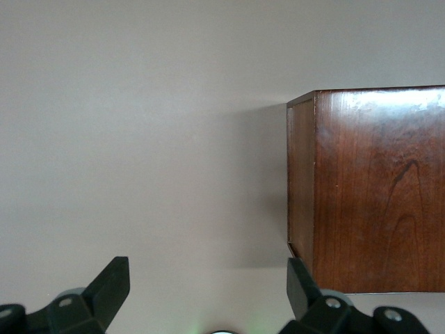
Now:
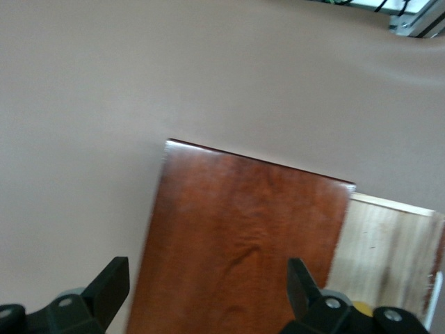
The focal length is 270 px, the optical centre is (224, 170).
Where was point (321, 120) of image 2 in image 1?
[387, 48]
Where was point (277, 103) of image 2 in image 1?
[344, 43]
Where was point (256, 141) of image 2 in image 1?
[333, 83]
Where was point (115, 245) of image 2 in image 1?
[224, 218]
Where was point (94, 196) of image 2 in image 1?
[190, 179]
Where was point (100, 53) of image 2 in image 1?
[152, 37]
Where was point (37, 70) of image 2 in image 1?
[87, 72]
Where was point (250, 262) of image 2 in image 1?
[410, 175]
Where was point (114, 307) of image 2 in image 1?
on the gripper
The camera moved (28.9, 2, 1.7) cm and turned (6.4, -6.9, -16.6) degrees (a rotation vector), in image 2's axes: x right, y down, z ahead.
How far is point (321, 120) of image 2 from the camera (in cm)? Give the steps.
In image 1: (387, 48)
Lens distortion: small
Without the rotation = (387, 48) rotated by (-6.4, 6.9, 16.6) degrees = (454, 131)
Parallax in x = 454 - 321 = 133 px
Pixels from centre = 454 - 224 = 230 px
Depth = (focal length * move right - pixels from centre * move ahead) / parallax = (270 * 28.9 - 230 * 1.7) / 133 = (7803 - 391) / 133 = 7412 / 133 = 55.7 cm
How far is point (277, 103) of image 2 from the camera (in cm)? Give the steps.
In image 1: (344, 43)
Lens distortion: small
Without the rotation = (344, 43) rotated by (-6.4, 6.9, 16.6) degrees = (408, 115)
Parallax in x = 408 - 277 = 131 px
Pixels from centre = 408 - 224 = 184 px
Depth = (focal length * move right - pixels from centre * move ahead) / parallax = (270 * 28.9 - 184 * 1.7) / 131 = (7803 - 312.8) / 131 = 7490.2 / 131 = 57.2 cm
